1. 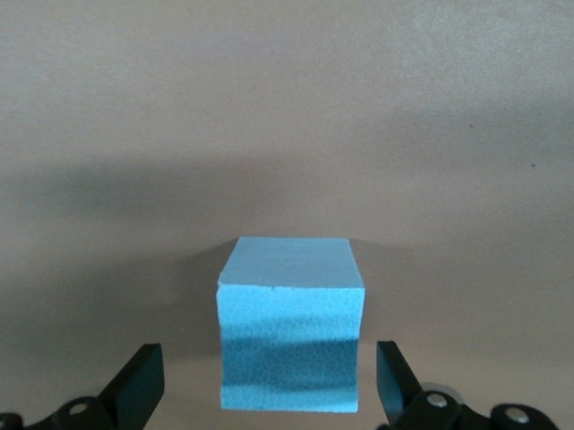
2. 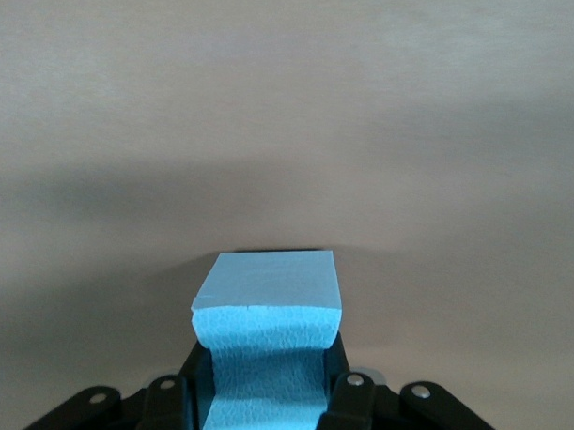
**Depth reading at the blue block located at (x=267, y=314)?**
about 135 mm

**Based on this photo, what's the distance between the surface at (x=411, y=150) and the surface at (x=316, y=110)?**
about 53 mm

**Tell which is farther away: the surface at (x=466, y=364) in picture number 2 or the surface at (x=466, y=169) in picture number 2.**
the surface at (x=466, y=364) in picture number 2

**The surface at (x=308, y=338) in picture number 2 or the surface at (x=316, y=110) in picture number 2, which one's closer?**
the surface at (x=308, y=338) in picture number 2

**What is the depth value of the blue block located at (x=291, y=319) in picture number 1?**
about 131 mm

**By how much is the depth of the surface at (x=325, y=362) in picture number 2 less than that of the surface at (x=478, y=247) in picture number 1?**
56 mm

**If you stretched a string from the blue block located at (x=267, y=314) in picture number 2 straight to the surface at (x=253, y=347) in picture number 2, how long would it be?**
about 16 mm

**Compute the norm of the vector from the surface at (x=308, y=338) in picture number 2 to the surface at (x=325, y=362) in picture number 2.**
about 11 mm

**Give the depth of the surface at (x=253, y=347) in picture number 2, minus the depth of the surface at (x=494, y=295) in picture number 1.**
-59 mm

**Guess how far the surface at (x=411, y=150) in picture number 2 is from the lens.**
about 185 mm

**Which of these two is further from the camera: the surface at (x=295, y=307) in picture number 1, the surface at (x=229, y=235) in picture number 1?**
the surface at (x=229, y=235) in picture number 1

